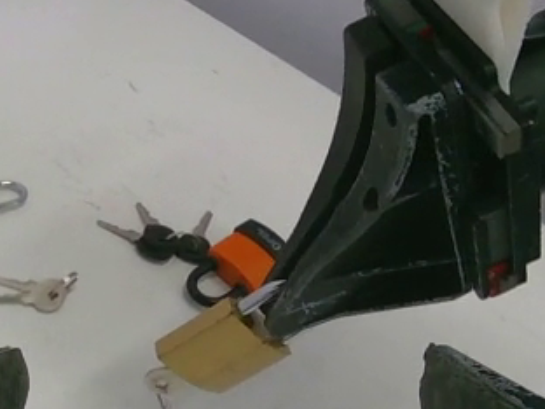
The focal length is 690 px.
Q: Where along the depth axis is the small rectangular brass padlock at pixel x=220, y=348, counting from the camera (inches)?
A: It's roughly 10.9 inches from the lens.
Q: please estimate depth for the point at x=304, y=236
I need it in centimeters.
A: The depth is 26.3 centimeters.
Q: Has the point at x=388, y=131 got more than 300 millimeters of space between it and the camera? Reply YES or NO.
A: NO.
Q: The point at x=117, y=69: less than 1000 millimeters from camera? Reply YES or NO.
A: YES.
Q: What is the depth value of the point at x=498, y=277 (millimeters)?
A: It's 251 millimeters away.
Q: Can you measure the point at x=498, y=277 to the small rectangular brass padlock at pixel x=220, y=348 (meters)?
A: Best guess: 0.111 meters.
